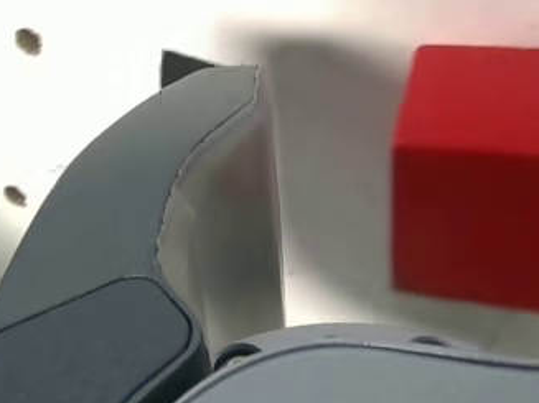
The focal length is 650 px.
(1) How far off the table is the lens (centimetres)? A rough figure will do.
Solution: 14
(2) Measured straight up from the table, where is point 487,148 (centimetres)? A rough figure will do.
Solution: 4
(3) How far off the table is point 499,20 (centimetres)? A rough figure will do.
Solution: 0
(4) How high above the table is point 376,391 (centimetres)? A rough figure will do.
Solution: 10
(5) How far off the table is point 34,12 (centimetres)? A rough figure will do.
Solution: 0
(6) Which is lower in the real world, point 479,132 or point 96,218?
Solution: point 479,132
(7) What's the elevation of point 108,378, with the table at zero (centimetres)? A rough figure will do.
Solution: 10
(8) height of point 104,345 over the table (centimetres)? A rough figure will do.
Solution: 10
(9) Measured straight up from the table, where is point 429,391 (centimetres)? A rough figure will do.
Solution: 10
